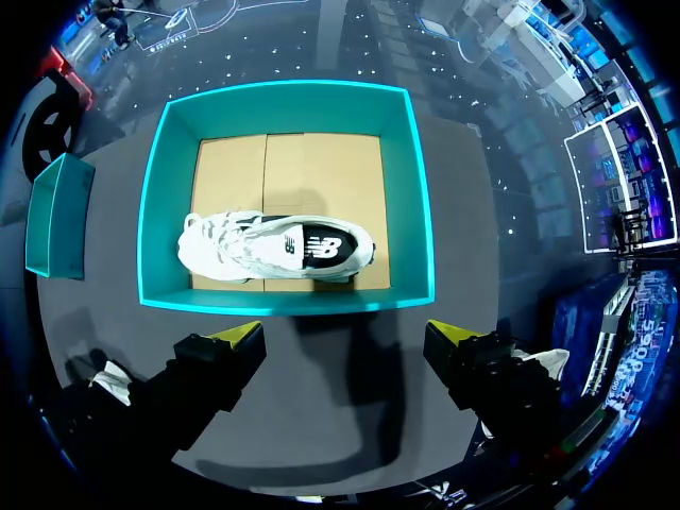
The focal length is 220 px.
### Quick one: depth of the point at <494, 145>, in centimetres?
103.9

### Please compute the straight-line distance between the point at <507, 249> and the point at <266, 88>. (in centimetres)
144.2

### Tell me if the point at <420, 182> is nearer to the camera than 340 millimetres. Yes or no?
yes

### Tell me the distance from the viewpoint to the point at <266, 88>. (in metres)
0.246

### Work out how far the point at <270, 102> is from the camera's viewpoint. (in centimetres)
27.8

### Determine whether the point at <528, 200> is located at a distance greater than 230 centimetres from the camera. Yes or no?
no

